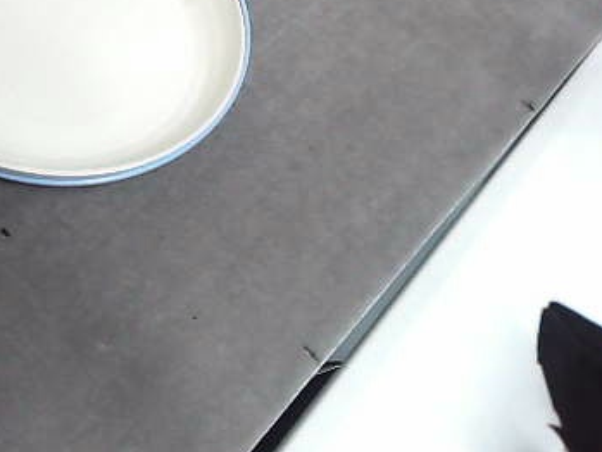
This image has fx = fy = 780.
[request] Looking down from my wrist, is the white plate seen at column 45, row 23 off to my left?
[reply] yep
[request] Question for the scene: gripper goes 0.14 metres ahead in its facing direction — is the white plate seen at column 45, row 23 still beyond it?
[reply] yep
